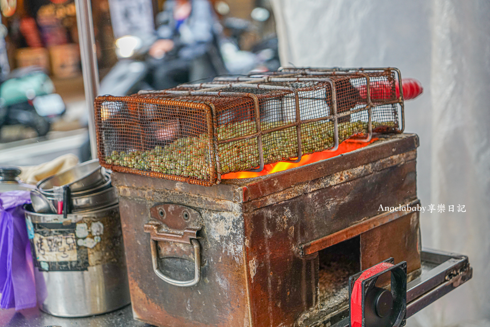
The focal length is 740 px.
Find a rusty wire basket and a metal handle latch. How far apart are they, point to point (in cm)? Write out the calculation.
Rusty wire basket: at (242, 122), depth ≈ 123.5 cm
Metal handle latch: at (176, 238), depth ≈ 128.2 cm
Difference across the image ≈ 22.8 cm
Depth difference = 128.2 − 123.5 = 4.7 cm
Total distance = √(difference across the image² + depth difference²) = √(22.8² + 4.7²) = 23.3 cm
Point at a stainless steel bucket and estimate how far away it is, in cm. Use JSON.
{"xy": [80, 261], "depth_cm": 145.7}
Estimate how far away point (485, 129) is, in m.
1.943
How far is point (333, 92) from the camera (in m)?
1.334
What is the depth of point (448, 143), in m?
1.984
